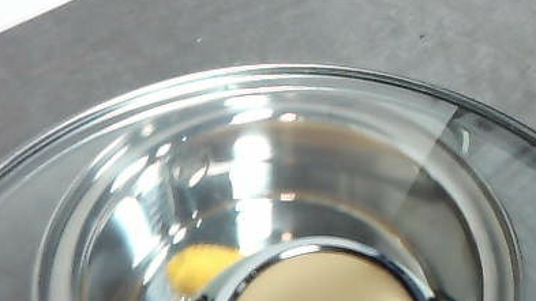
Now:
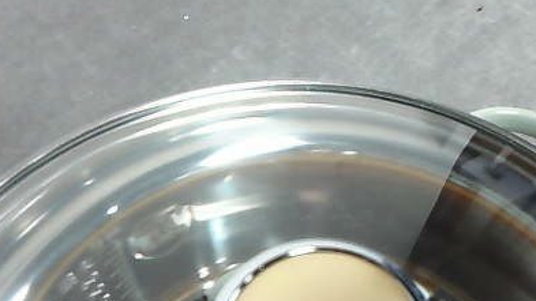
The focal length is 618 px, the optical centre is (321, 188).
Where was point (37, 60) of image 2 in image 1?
[87, 70]
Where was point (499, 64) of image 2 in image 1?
[434, 76]
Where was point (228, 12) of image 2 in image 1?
[230, 37]
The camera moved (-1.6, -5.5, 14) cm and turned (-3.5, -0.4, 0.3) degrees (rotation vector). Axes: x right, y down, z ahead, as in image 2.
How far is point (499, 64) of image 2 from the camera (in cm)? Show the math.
Match in image 1: (434, 76)
Lens distortion: small
With the camera's turn undone = (434, 76) rotated by (3.5, 0.4, -0.3) degrees = (439, 36)
Disparity in x = 439 - 499 = -60 px
Pixels from centre = 439 - 321 = 118 px
Depth = (focal length * move right - pixels from centre * move ahead) / disparity = (618 * (-1.6) - 118 * 14) / (-60) = (-988.8 - 1652) / (-60) = -2640.8 / (-60) = 44.0 cm
